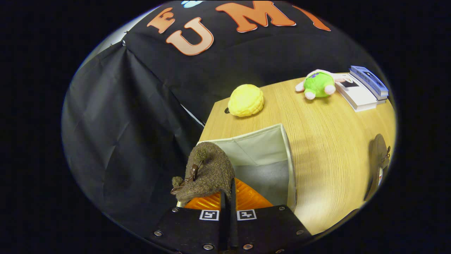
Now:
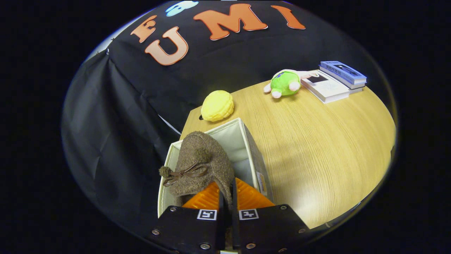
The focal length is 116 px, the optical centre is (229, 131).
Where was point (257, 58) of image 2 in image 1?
[287, 53]
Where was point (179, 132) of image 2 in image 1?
[202, 123]
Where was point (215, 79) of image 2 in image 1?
[242, 72]
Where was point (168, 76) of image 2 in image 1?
[192, 66]
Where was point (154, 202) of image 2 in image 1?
[167, 192]
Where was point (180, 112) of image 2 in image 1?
[204, 102]
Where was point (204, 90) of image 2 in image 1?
[229, 83]
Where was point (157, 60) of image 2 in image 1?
[180, 50]
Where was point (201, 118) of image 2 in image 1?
[226, 111]
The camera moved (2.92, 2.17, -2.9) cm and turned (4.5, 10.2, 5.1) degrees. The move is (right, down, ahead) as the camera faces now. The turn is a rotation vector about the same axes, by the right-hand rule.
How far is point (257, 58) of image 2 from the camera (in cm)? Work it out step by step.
In image 1: (287, 53)
Lens distortion: too large to triangulate
Depth ≈ 52.5 cm
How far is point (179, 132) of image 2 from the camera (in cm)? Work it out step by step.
In image 1: (202, 123)
Lens distortion: small
With the camera's turn undone = (202, 123) rotated by (-4.5, -10.2, -5.1) degrees = (179, 135)
Parallax in y = 135 − 132 = 3 px, too small to triangulate
Depth ≈ 110.2 cm
